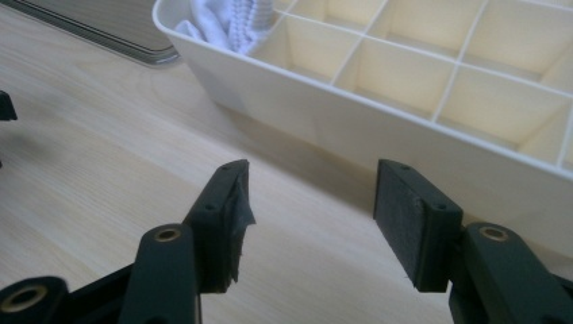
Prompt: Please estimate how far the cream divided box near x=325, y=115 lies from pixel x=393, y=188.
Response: 78 millimetres

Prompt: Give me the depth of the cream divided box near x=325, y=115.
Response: 159 millimetres

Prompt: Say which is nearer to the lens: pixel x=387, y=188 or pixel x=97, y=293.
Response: pixel x=97, y=293

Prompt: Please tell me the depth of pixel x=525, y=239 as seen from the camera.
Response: 161 millimetres

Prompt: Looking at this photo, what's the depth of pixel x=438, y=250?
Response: 72 millimetres

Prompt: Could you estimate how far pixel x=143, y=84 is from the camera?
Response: 257 millimetres

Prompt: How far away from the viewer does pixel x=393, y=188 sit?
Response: 88 millimetres

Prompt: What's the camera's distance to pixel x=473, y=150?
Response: 121 millimetres

